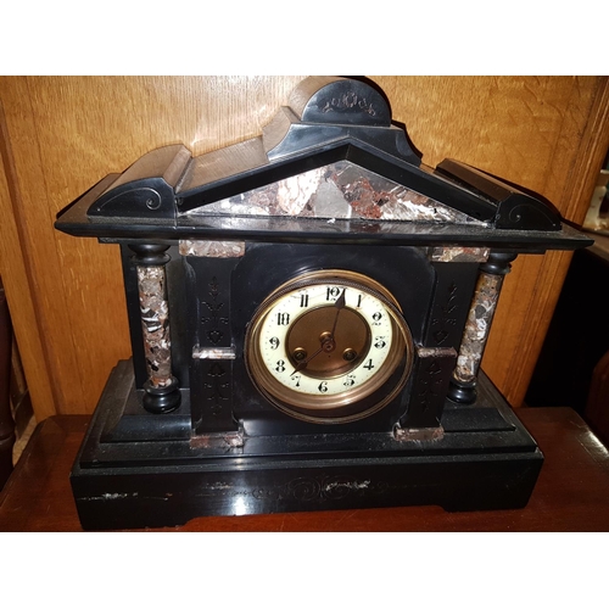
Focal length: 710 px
How far away does the brass bezel sit from the point where this was shot? Reply in plain English. Answer: The camera is 0.619 m from the brass bezel.
distance camera the black slate clock case
Reply in plain English. Answer: That's 0.551 m.
What is the depth value of the clock dial at pixel (329, 346)? Reply in plain English. Answer: I'd say 0.592 m.
